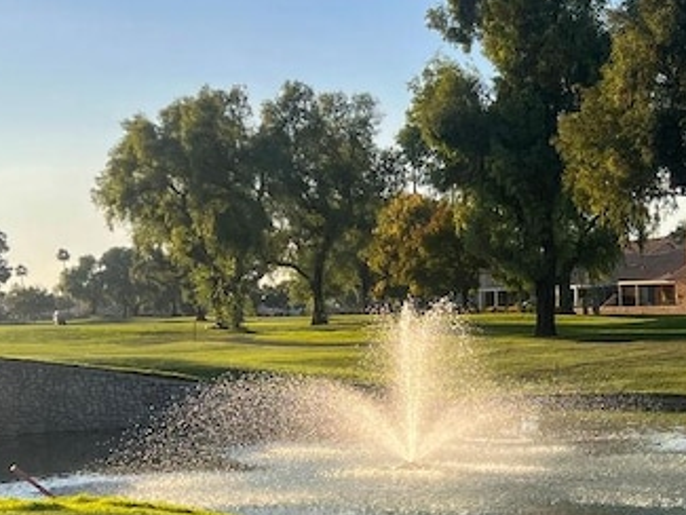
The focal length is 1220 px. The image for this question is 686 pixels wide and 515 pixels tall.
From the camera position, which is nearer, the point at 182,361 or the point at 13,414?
the point at 13,414

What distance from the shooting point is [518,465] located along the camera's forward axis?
2220 cm

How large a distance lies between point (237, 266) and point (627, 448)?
5254 cm

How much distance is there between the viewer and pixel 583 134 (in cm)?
4976

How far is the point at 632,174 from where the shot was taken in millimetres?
48019

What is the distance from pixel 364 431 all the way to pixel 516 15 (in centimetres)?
3183

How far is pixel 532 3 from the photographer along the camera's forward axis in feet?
182

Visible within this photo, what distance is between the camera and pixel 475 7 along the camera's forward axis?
57449mm

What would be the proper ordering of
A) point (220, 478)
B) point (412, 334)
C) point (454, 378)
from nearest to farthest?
point (220, 478) → point (412, 334) → point (454, 378)

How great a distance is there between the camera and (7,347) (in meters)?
58.1

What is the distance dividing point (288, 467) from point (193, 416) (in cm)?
1307

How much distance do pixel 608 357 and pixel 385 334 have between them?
15.3 m

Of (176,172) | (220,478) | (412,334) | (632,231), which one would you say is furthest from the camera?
(176,172)

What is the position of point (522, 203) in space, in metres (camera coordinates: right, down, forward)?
(8.34, -2.51, 56.61)

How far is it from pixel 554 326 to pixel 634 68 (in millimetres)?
15128

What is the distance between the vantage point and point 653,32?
4710cm

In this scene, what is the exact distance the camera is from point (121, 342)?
214ft

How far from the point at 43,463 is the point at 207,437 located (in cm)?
421

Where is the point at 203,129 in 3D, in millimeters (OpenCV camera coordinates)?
(-8546, -7846, 77100)

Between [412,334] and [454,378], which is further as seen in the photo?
[454,378]

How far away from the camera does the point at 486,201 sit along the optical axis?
5725 centimetres

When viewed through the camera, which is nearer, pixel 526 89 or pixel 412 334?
pixel 412 334

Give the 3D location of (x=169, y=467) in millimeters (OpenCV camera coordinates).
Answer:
(-3460, 4213, 24634)
